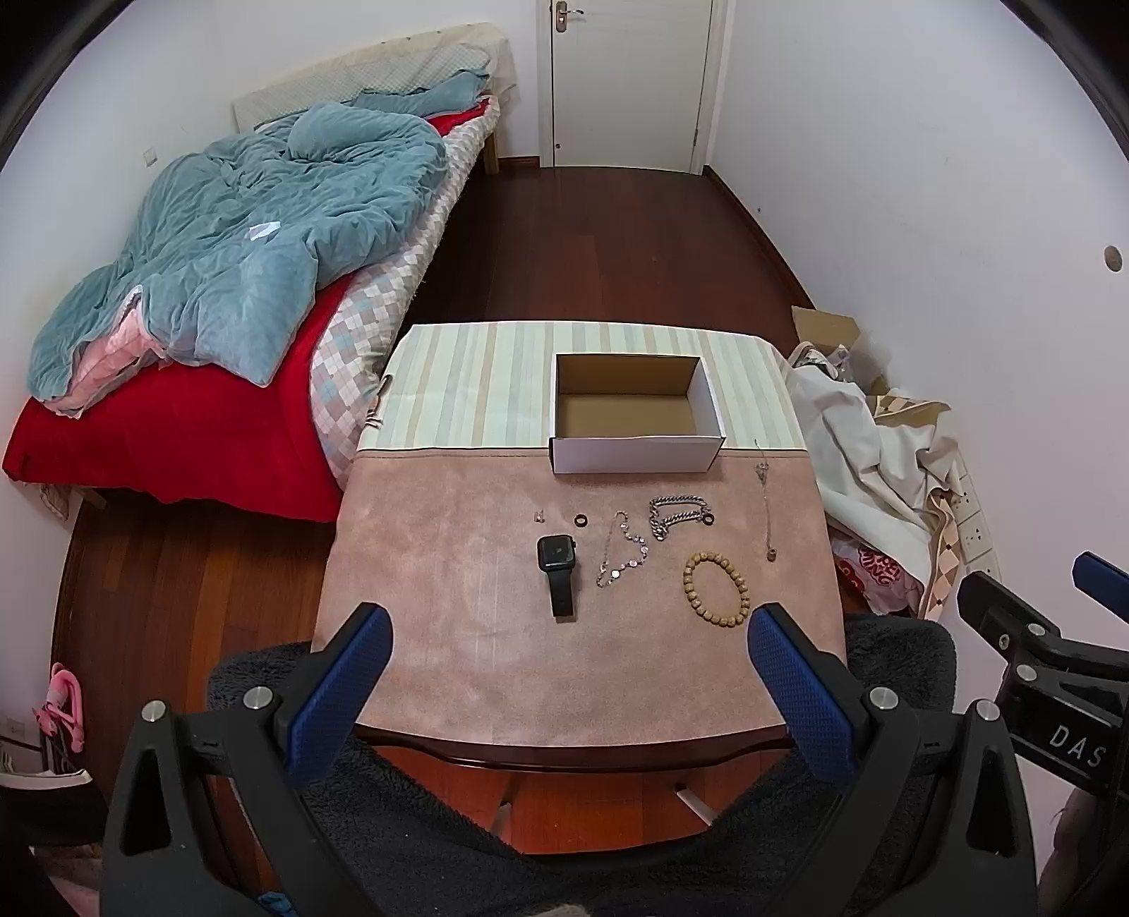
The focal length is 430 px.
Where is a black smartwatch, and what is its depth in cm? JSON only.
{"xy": [557, 564], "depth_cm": 38.5}
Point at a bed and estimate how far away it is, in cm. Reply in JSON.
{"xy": [233, 281], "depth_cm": 48.0}
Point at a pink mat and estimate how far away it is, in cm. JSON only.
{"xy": [438, 621], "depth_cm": 40.2}
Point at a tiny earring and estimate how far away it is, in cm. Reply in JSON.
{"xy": [539, 516], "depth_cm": 46.1}
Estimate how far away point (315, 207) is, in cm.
69.4
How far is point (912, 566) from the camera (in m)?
0.649
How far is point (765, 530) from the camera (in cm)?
45.4
